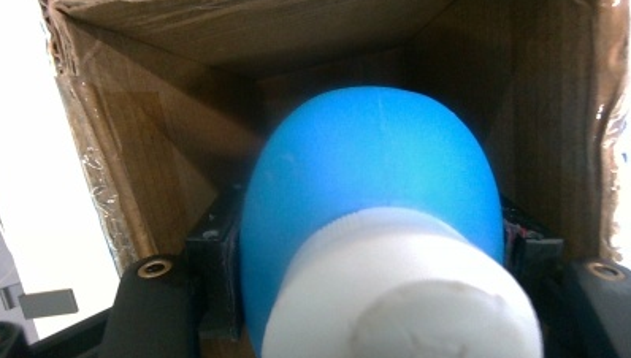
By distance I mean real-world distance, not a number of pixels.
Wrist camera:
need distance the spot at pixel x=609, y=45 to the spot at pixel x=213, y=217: Somewhere around 0.08 m.
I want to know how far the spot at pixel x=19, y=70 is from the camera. Roughly 0.25 m.
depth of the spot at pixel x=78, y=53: 0.06 m.
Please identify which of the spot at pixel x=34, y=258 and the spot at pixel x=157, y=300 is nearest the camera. The spot at pixel x=157, y=300 is nearer.
